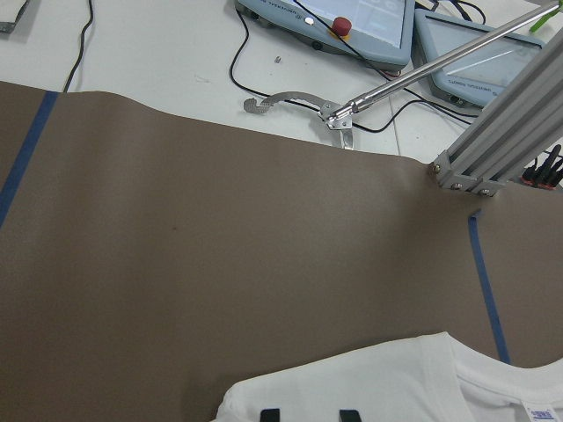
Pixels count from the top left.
Depth reading at the spot at (x=63, y=130)? 33.4 cm
I want to know how far the spot at (x=201, y=399) is from the camera. 26.0 cm
Camera distance of the spot at (x=486, y=206)? 42.2 cm
Say which is nearer to the lens: the spot at (x=529, y=185) or the spot at (x=189, y=130). the spot at (x=189, y=130)
Along the viewing direction, how far away is the spot at (x=458, y=134)? 64.8 cm
how far the spot at (x=529, y=185) from the spot at (x=189, y=130) 47.8 cm
